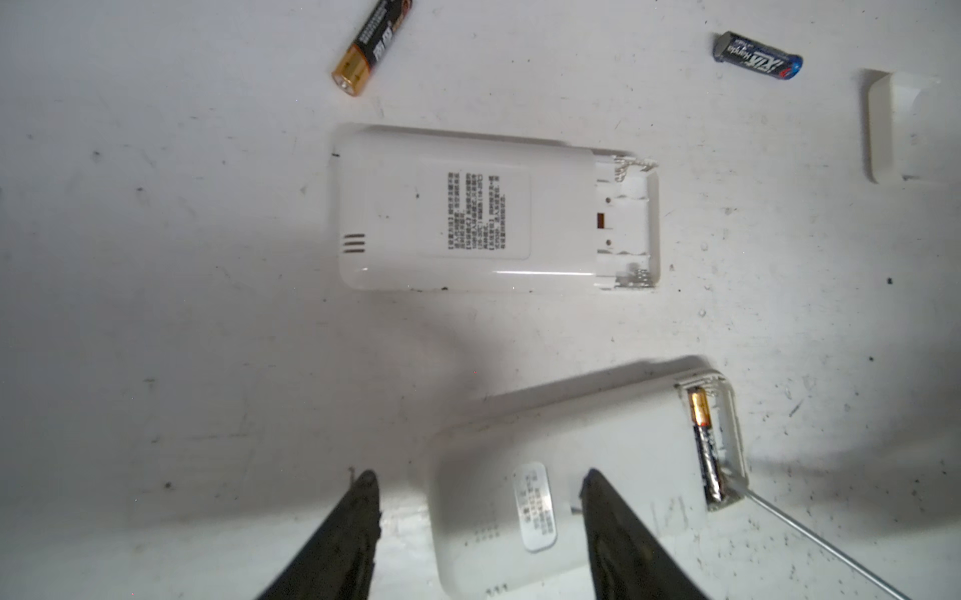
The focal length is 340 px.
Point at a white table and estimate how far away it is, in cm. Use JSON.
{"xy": [156, 260], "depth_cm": 11.6}
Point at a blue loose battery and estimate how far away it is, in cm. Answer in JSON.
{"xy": [759, 54], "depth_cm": 15.7}
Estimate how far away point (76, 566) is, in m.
0.11
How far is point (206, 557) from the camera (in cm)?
11.5
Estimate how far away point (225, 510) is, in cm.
11.7
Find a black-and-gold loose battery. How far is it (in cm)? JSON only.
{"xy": [371, 47], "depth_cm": 12.3}
